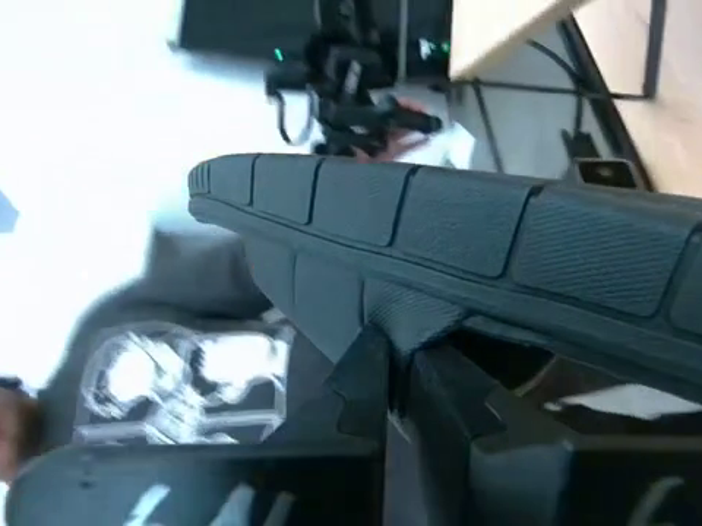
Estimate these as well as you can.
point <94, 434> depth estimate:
48.6 cm
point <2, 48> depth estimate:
259.1 cm
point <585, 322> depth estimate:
7.6 cm
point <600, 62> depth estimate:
39.0 cm
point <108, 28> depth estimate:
278.5 cm
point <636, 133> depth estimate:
34.9 cm
